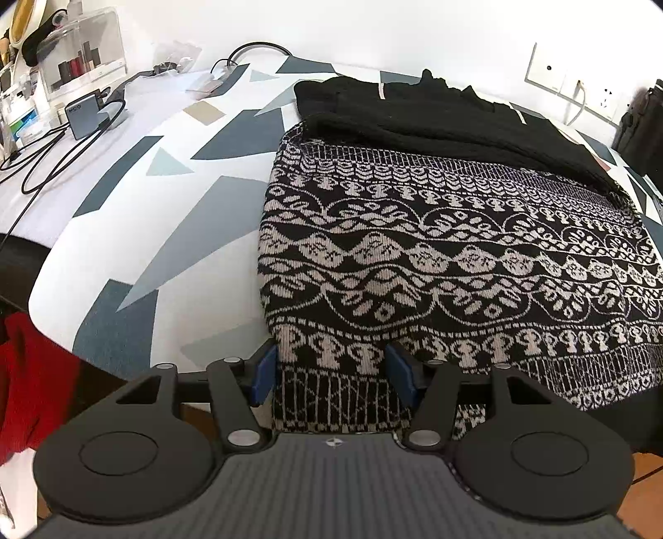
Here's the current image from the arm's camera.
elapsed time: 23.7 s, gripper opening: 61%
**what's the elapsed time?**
23.7 s

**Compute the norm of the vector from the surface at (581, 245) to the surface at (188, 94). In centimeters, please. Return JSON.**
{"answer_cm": 59.1}

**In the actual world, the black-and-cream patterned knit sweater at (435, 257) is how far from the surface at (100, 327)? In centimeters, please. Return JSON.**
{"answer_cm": 23.9}

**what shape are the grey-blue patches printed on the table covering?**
they're angular geometric shapes, mostly triangles and four-sided pieces.

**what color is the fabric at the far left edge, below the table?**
red

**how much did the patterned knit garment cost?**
can't tell from the photo

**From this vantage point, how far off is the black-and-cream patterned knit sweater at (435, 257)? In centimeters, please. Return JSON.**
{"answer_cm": 20.7}

